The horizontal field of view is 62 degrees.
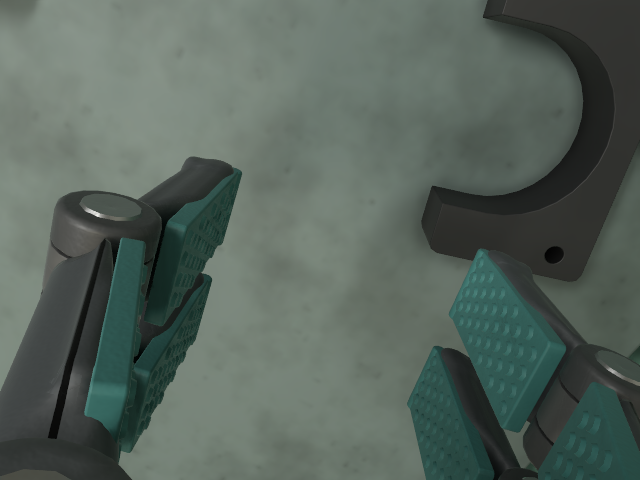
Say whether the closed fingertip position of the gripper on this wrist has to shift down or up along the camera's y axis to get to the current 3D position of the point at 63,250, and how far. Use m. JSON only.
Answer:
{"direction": "up", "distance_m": 0.018}

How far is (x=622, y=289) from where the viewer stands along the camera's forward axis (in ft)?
0.82

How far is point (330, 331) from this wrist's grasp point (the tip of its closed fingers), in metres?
0.14

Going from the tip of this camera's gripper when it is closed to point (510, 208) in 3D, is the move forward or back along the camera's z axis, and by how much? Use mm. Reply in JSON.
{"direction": "forward", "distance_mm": 91}

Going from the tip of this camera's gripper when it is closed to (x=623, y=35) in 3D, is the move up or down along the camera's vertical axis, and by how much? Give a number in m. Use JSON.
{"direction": "up", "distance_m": 0.091}

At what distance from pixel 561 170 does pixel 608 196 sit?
24mm

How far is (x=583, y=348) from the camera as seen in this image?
0.305 ft

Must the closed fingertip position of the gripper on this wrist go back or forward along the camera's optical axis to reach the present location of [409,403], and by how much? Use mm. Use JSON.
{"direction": "forward", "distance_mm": 22}

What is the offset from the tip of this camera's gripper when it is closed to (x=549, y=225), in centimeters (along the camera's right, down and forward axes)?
(8.9, -2.6, 8.5)

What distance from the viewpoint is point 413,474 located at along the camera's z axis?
0.29m

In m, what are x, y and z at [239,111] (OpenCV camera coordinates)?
(-0.034, -0.055, 0.229)

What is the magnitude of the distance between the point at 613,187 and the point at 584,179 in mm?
12

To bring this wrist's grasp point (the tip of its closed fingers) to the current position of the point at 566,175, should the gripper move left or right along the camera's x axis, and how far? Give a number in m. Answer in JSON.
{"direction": "right", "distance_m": 0.098}

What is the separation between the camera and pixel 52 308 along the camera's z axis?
0.07 meters

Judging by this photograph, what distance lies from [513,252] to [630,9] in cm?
9.5

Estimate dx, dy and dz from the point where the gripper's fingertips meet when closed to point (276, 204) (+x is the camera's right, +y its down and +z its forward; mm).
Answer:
(-22, -36, 116)

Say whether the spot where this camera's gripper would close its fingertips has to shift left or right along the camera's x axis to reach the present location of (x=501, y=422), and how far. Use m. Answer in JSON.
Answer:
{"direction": "right", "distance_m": 0.032}

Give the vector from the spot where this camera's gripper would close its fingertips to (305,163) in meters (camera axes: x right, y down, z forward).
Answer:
(-0.009, -0.054, 0.108)

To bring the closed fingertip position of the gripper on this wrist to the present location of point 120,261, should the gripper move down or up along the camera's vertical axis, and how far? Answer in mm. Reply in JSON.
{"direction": "up", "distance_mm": 17}

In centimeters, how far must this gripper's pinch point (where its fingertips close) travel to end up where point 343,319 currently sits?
13.7
